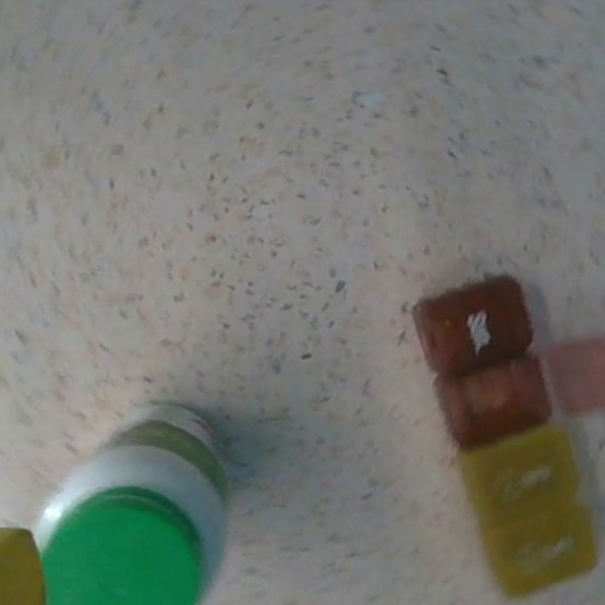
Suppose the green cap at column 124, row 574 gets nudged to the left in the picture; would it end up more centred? No.
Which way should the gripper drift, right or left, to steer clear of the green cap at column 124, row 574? Right.
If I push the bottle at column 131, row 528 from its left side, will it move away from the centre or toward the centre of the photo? Toward the centre.
